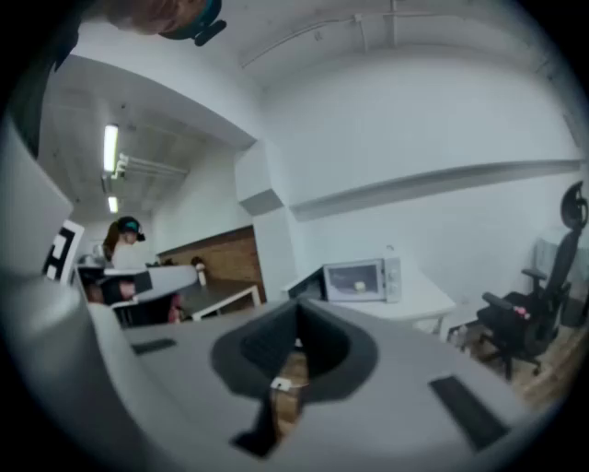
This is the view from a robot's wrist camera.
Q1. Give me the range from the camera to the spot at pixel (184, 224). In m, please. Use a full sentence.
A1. The depth of the spot at pixel (184, 224) is 2.360 m.

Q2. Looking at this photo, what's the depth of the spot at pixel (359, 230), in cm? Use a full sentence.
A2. The spot at pixel (359, 230) lies at roughly 107.6 cm from the camera.

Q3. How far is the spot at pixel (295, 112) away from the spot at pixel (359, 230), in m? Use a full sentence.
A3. A string stretched from the spot at pixel (295, 112) to the spot at pixel (359, 230) would measure 1.309 m.

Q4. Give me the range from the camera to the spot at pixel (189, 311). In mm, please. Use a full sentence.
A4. The distance between the lens and the spot at pixel (189, 311) is 953 mm.

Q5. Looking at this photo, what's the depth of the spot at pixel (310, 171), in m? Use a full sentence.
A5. The spot at pixel (310, 171) sits 1.093 m from the camera.

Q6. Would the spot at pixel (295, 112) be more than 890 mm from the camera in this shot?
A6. yes

